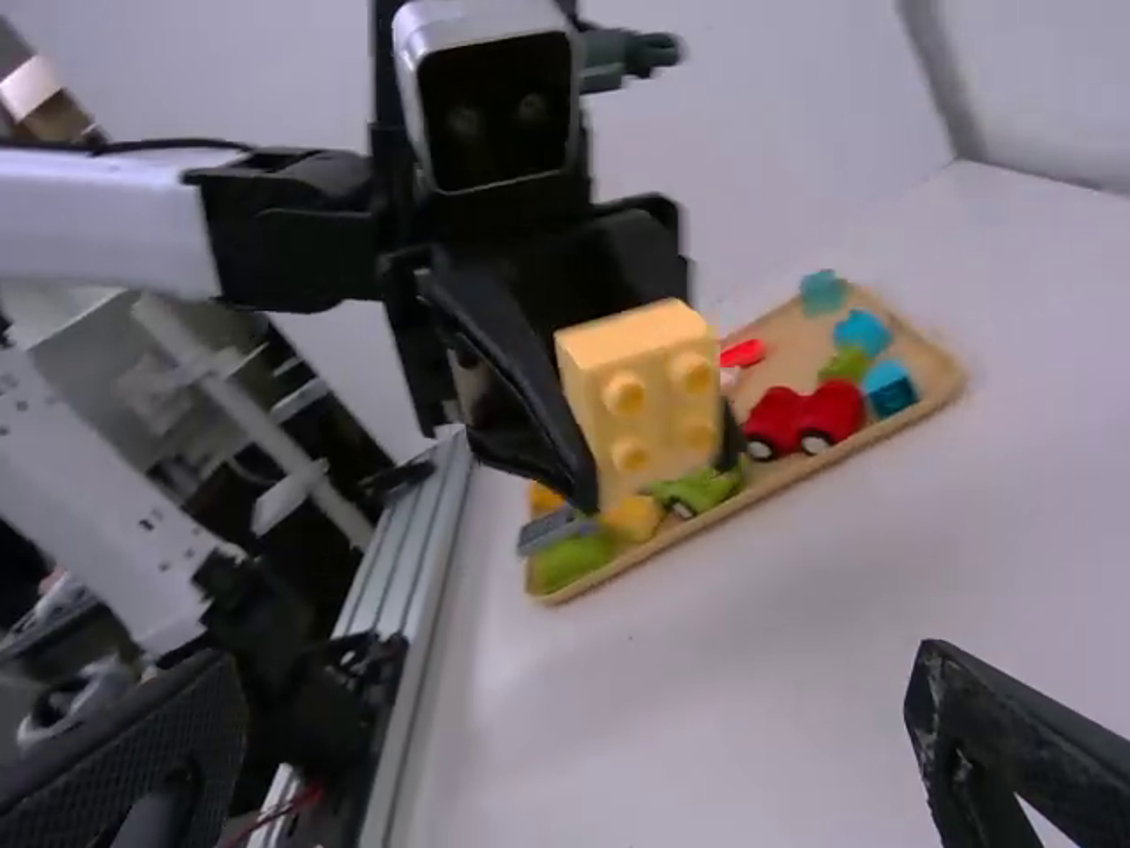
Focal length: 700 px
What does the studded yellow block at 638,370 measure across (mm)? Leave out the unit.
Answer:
32
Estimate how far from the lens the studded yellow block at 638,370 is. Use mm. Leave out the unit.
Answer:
146
